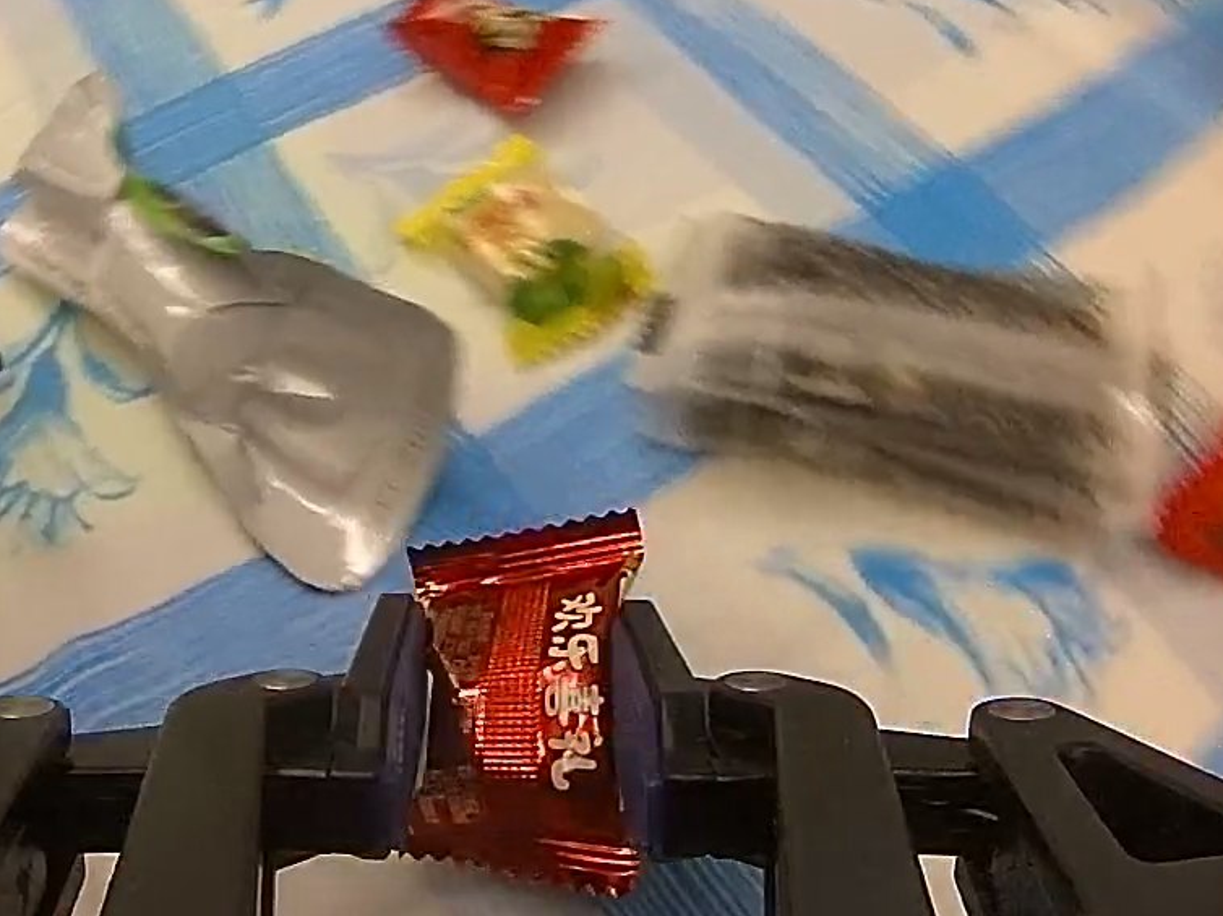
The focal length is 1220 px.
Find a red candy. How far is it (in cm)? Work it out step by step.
Location: (503, 54)
Edges: (460, 90), (507, 3)
Span in pixels = √((507 - 460)² + (90 - 3)²) = 99 px
Real span ≈ 2.1 cm
Depth = focal length · real span / span in pixels = 1220 · 2.1 / 99 = 25.9 cm
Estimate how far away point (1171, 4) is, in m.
0.255
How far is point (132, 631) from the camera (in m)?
0.188
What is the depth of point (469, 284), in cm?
22.5
